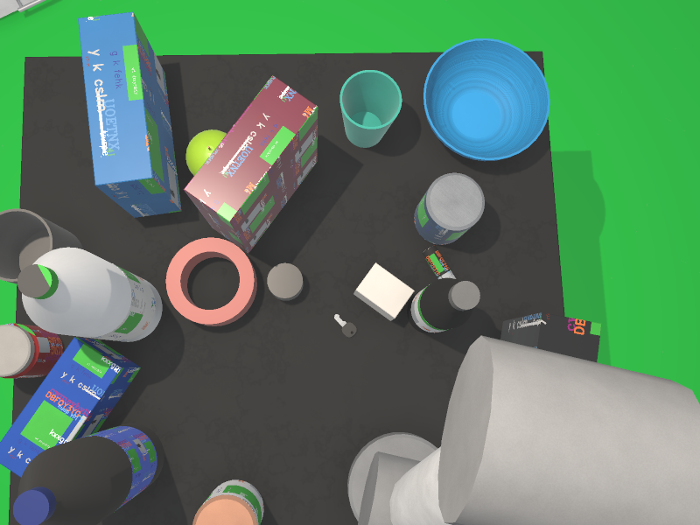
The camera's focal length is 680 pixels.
> If I'm looking through this camera, how far away is the bottle @ (443, 305)?
74.8 cm
> Estimate the distance between the camera and the can @ (449, 208).
83.8 cm
> What's the depth to the box @ (68, 402)?
79.4 cm
> Tell me the distance from the camera to pixel (4, 231).
84.5 cm
> Any idea how far the bottle @ (443, 305) is from the can @ (449, 208)?
14.7 cm
> closer to camera: pixel (556, 71) or pixel (67, 351)?
pixel (67, 351)
